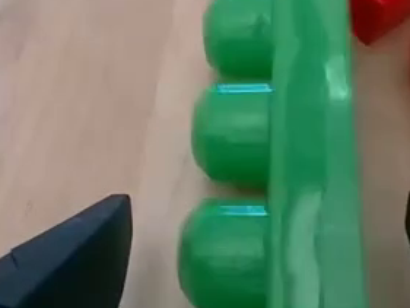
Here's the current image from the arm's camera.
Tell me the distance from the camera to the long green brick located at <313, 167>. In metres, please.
0.095 m

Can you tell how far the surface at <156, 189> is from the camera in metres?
0.132 m

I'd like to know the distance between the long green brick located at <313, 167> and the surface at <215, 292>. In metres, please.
0.033 m

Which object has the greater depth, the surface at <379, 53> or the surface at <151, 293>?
The surface at <379, 53>

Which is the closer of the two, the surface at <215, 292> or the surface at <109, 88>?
The surface at <215, 292>

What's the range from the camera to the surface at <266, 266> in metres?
0.093 m

